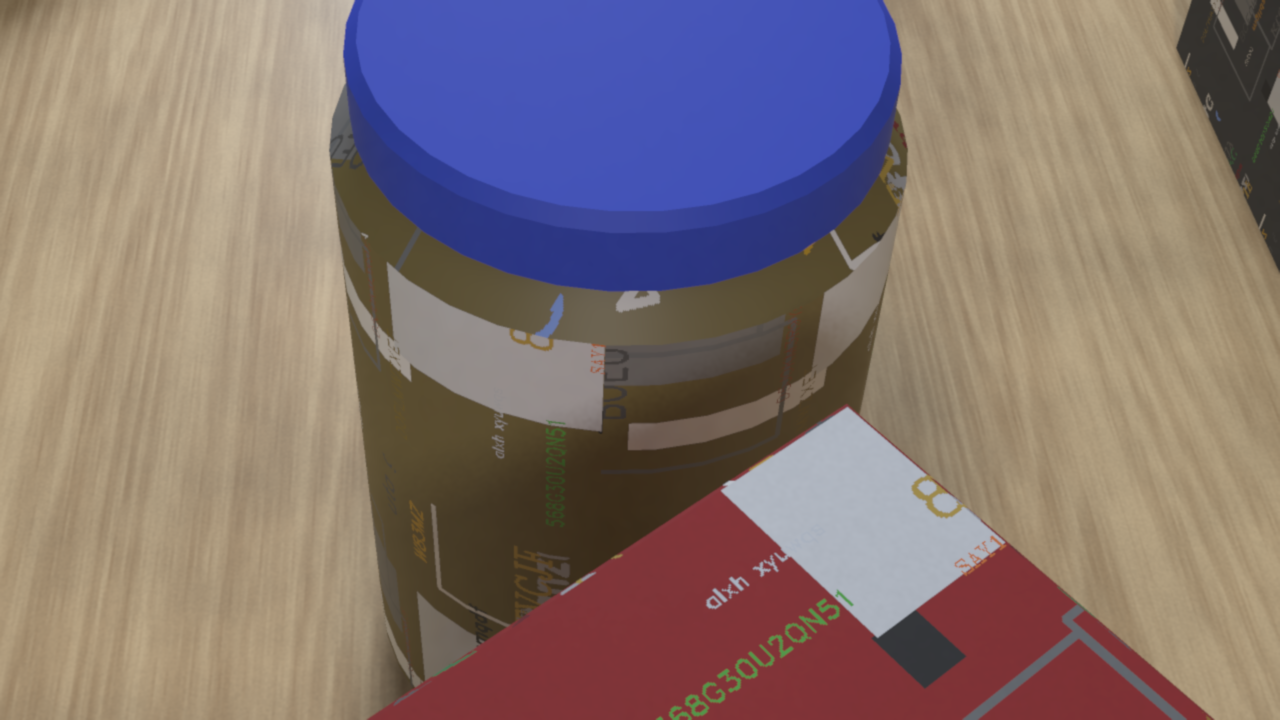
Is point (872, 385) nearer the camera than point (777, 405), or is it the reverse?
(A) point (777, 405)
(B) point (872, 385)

A

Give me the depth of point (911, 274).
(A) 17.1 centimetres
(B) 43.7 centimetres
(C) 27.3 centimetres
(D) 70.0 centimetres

B

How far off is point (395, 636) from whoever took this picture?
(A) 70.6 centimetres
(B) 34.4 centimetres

B

